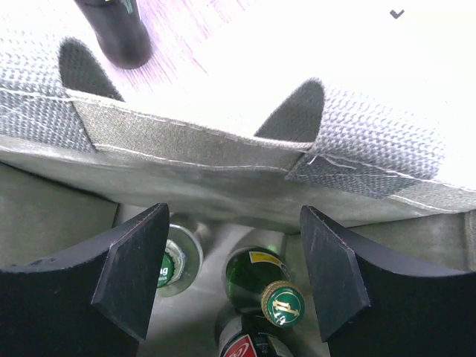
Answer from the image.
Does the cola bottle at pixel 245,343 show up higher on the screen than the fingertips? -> no
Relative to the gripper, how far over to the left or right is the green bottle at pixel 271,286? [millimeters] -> 25 mm right
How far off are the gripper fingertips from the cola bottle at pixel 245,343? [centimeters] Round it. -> 13 cm
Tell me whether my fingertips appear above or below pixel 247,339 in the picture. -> above
